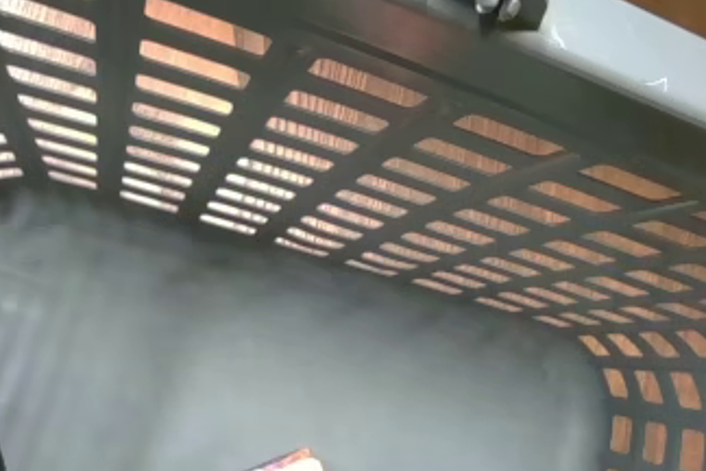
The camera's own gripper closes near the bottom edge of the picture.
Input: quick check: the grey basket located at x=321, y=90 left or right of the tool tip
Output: left
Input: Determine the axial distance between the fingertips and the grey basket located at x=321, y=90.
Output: 8.8 cm
